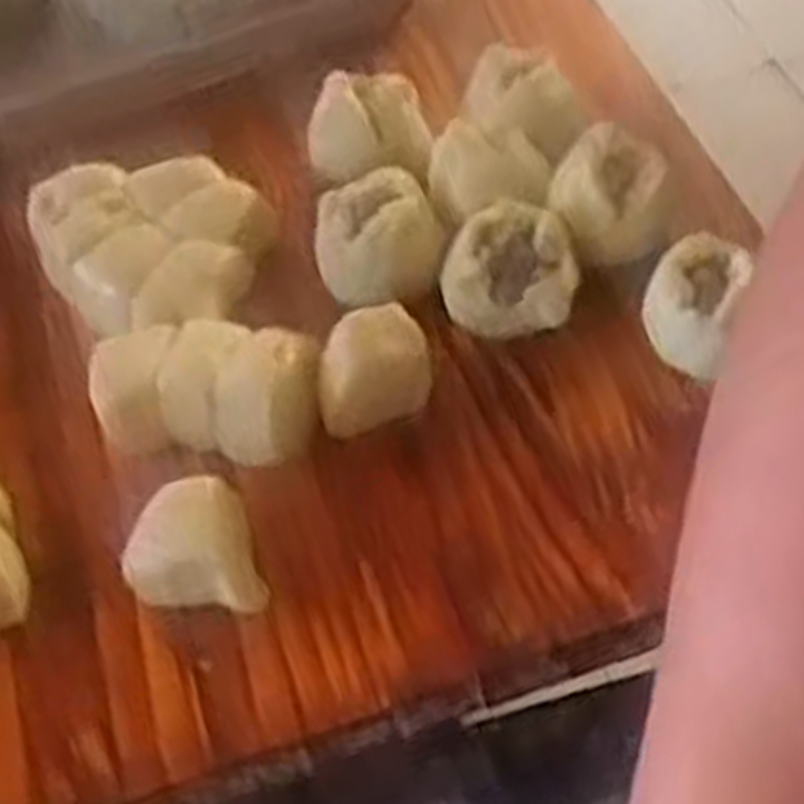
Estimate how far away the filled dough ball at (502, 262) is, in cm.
84.6
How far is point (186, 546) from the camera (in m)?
0.730
